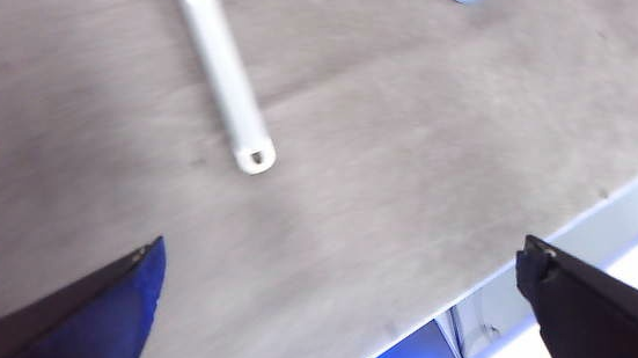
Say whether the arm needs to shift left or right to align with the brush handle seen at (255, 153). left
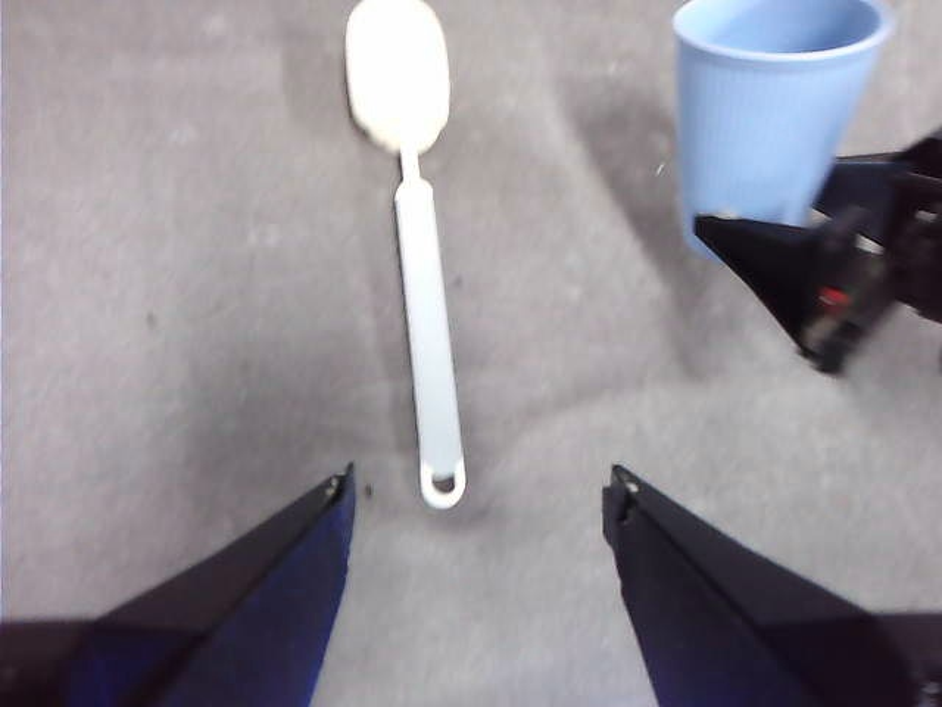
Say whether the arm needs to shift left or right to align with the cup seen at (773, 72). right
